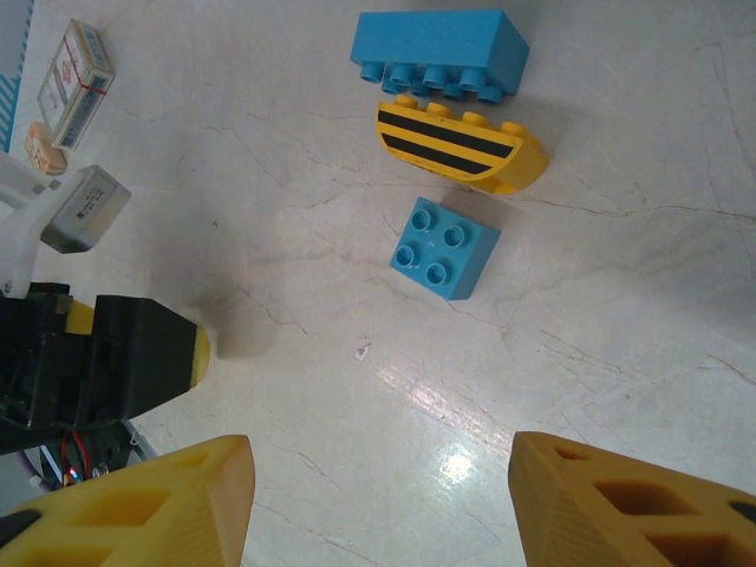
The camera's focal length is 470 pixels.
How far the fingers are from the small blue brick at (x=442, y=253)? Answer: 10.5 cm
